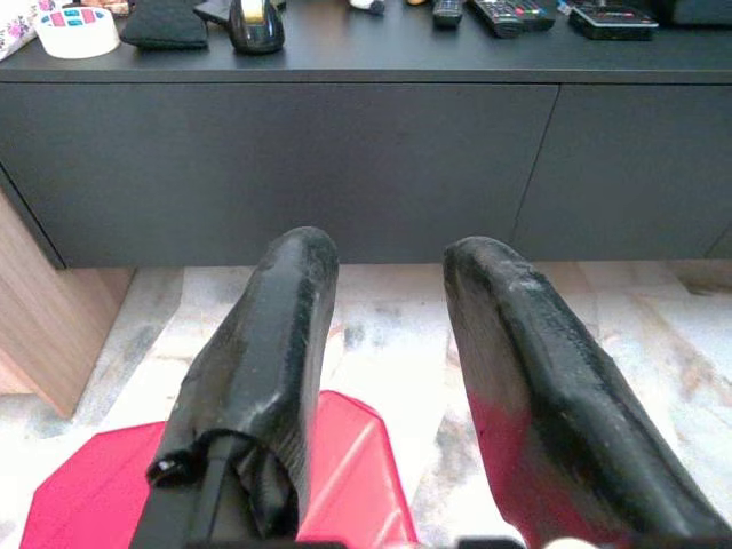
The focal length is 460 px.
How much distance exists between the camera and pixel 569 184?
0.715m

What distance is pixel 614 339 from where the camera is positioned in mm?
976

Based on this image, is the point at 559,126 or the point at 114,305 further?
the point at 114,305

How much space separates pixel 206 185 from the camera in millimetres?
684

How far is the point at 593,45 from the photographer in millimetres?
658

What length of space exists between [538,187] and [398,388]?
1.441 feet

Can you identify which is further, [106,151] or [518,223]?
[518,223]

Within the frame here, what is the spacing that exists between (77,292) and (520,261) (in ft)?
3.101

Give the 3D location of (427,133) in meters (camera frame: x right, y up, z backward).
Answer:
(0.086, 0.186, -0.642)

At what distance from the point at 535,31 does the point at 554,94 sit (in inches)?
5.83

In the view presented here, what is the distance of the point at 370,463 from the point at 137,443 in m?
0.177

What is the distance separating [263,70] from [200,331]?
1.935ft

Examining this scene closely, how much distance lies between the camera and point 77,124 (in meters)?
0.608

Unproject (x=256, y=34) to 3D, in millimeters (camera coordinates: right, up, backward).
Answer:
(-137, 296, -590)

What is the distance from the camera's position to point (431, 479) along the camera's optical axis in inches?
30.14

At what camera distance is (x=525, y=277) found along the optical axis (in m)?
0.073

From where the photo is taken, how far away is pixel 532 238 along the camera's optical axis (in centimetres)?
78.9

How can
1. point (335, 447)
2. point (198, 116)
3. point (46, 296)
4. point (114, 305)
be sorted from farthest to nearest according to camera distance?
point (114, 305), point (46, 296), point (198, 116), point (335, 447)

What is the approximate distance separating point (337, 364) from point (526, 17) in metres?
0.671

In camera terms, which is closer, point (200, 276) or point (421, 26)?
point (421, 26)

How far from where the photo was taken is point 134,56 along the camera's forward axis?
1.940 feet

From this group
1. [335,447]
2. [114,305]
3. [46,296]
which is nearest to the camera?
[335,447]

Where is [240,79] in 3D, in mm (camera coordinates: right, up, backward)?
(-155, 235, -580)
